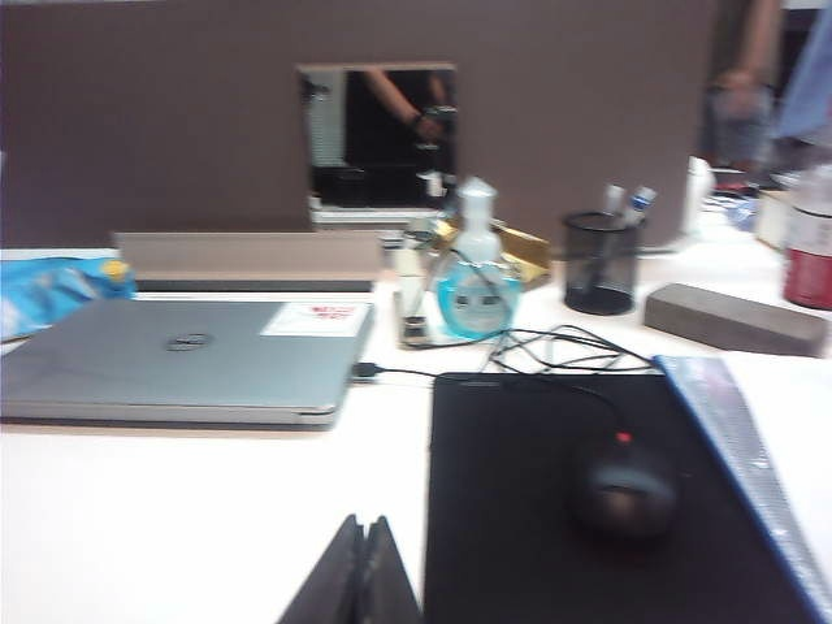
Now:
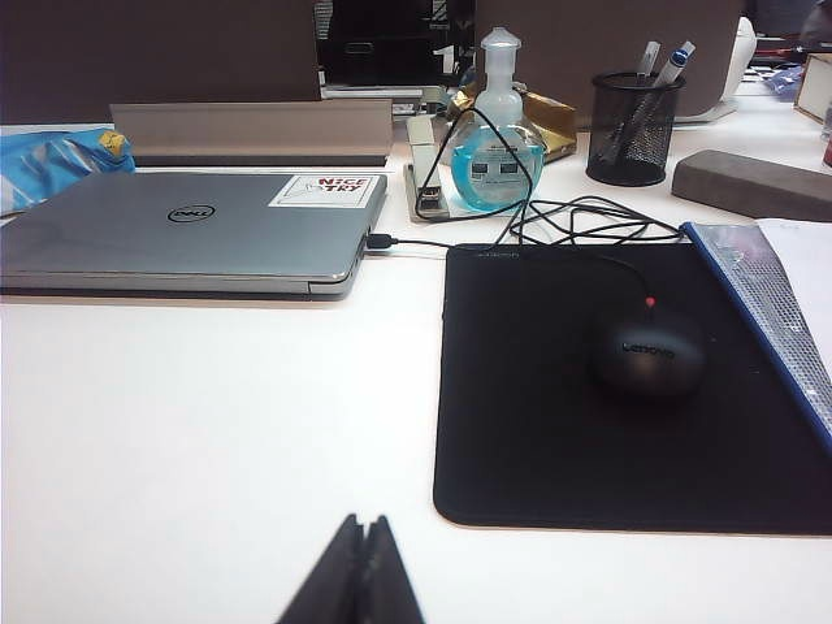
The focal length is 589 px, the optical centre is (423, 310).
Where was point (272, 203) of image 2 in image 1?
[265, 331]
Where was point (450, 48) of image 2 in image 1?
[437, 174]
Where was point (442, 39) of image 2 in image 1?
[430, 163]
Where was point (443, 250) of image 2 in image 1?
[429, 379]
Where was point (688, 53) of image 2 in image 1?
[647, 200]
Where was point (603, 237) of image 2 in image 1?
[580, 368]
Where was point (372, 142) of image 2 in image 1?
[362, 268]
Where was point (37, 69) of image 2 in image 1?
[46, 198]
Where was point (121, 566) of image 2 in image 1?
out of view
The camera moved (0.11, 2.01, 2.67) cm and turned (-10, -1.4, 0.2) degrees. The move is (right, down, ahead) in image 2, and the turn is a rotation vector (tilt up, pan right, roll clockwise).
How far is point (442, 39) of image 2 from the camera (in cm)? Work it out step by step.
In image 1: (430, 163)
Lens distortion: small
With the camera's turn undone = (430, 163) rotated by (10, 1.4, -0.2) degrees = (445, 47)
Shift in y = 47 - 39 = 8 px, too small to triangulate
Depth by eye ≈ 191.6 cm
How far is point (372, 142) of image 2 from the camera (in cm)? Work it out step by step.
In image 1: (362, 268)
Lens distortion: small
With the camera's turn undone = (362, 268) rotated by (10, 1.4, -0.2) degrees = (375, 163)
Shift in y = 163 - 142 = 21 px
Pixels from centre = 163 - 310 = -147 px
Depth = (focal length * move down - pixels from centre * move ahead) / shift = (589 * 2.01 - (-147) * 2.67) / 21 = (1183.89 - (-392.49)) / 21 = 1576.38 / 21 = 75.1 cm
